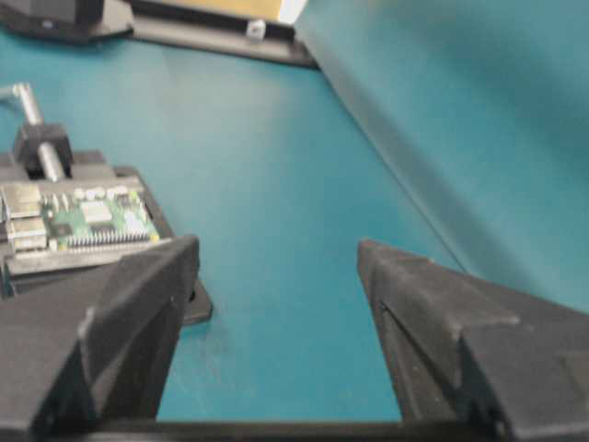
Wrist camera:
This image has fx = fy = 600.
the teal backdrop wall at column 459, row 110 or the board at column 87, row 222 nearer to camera the board
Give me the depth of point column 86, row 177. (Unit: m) 0.471 m
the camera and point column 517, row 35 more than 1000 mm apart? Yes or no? no
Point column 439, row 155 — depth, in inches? 25.3 in
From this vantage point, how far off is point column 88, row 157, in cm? 50.6 cm
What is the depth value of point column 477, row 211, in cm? 58.1 cm
